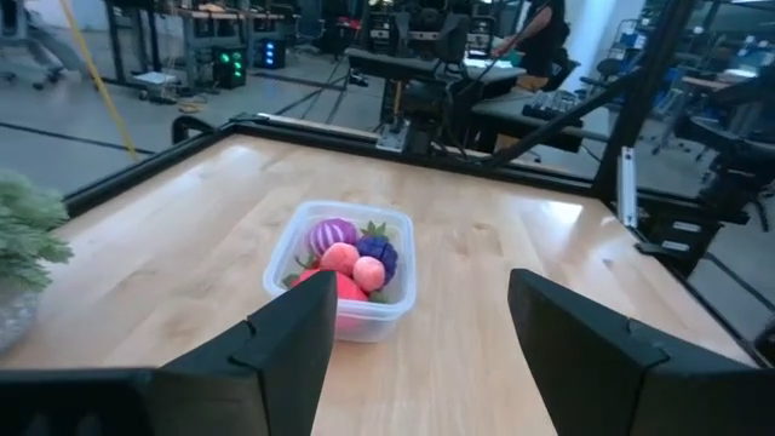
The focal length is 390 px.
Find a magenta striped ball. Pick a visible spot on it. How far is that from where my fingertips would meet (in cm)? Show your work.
Where the fingertips would meet: at (427, 289), depth ≈ 11.0 cm
Magenta striped ball: at (334, 230), depth ≈ 39.1 cm
Forward = object depth − fingertip depth = 39.1 − 11.0 = 28.1 cm
Right of the fingertips ≈ -6.6 cm
Down from the fingertips ≈ -1.0 cm
Straight-line distance = √(forward² + right² + down²) = √(28.1² + (-6.6)² + (-1.0)²) = 28.9 cm
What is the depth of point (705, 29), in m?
3.90
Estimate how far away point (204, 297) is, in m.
0.34
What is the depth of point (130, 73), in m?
3.64
